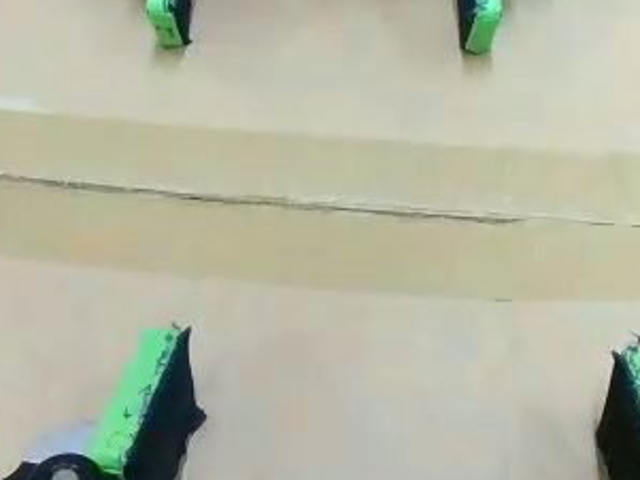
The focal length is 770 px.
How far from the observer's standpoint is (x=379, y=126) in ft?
0.67

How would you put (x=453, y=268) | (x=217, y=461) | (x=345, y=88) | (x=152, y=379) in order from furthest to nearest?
(x=345, y=88), (x=453, y=268), (x=217, y=461), (x=152, y=379)

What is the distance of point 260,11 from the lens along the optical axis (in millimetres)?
235

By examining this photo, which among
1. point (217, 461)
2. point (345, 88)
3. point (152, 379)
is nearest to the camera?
point (152, 379)

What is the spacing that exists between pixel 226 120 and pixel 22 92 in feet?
0.21

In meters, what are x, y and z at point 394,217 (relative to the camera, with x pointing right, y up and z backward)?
(0.018, 0.005, -0.187)

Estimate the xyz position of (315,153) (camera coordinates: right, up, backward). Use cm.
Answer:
(-0.1, 2.2, -19.9)

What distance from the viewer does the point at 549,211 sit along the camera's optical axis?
187 millimetres

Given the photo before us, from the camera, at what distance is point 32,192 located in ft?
0.63

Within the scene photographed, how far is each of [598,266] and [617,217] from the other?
0.057 feet

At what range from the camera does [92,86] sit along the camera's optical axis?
0.21 metres

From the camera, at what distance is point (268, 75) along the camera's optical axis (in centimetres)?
21.7

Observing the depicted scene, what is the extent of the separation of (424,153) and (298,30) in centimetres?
6.1

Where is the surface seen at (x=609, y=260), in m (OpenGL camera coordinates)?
(0.070, -0.006, -0.178)

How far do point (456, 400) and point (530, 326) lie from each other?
2.6 cm

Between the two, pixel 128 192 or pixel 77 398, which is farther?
pixel 128 192

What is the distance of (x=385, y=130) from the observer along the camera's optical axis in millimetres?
204

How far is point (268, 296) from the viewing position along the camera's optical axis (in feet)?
0.57

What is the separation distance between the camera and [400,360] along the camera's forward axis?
0.537 ft

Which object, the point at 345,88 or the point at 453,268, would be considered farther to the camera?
the point at 345,88

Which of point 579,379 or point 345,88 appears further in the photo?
point 345,88

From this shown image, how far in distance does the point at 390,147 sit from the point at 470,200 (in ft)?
0.09

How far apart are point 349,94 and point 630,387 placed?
120mm
